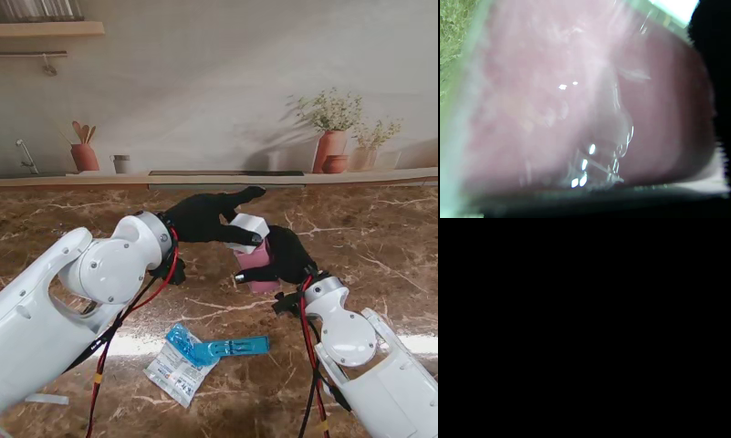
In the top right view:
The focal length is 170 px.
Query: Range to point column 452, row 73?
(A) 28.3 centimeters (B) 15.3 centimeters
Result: (A) 28.3 centimeters
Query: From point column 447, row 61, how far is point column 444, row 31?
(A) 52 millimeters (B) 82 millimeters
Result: (A) 52 millimeters
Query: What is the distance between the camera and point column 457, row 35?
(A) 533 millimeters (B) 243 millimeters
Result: (B) 243 millimeters
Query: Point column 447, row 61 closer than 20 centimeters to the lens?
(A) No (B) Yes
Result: (A) No
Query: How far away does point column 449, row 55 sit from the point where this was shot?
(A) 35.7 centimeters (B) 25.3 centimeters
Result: (B) 25.3 centimeters
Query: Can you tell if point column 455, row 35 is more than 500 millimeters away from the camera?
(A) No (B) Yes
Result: (A) No
